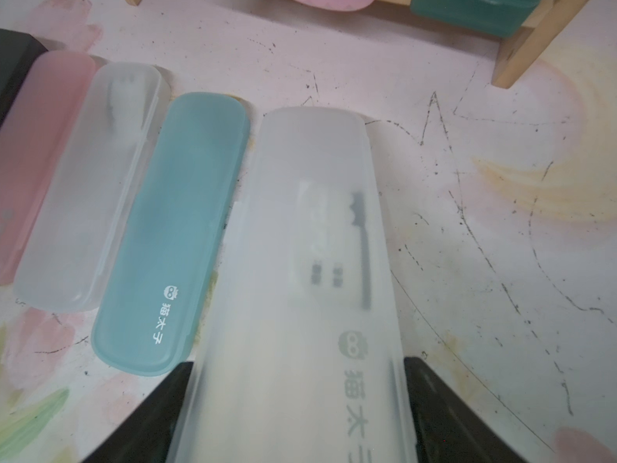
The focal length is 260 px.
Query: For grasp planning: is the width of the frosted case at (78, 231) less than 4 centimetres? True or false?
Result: false
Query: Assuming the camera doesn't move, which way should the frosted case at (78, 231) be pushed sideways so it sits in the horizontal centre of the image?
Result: right
